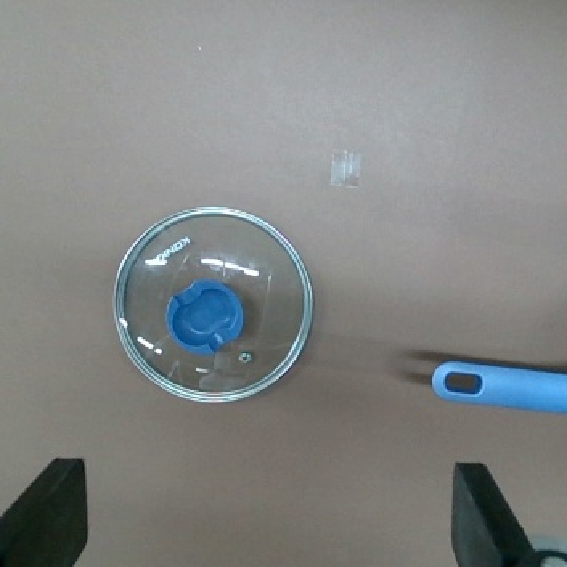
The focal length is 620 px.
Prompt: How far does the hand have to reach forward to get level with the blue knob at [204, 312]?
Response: 32.9 centimeters

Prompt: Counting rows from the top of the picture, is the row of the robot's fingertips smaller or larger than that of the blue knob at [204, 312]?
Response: larger

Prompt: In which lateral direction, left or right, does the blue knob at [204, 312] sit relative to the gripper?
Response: left

